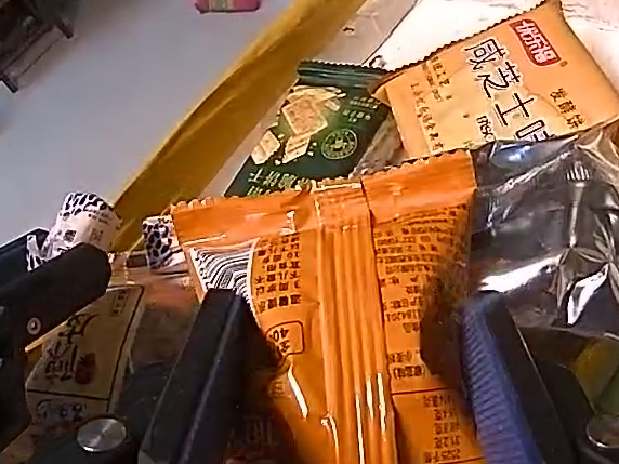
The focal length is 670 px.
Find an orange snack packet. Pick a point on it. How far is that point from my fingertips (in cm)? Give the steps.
Where the fingertips would meet: at (353, 320), depth ≈ 12.9 cm
Orange snack packet: at (519, 77), depth ≈ 21.2 cm
Ahead = object depth - fingertip depth = 21.2 - 12.9 = 8.3 cm
Right of the fingertips ≈ 5.5 cm
Down from the fingertips ≈ -5.6 cm
Distance = sqrt(ahead^2 + right^2 + down^2) = sqrt(8.3^2 + 5.5^2 + (-5.6)^2) = 11.4 cm
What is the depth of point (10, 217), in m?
2.057
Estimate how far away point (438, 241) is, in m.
0.125
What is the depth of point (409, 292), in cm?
11.7
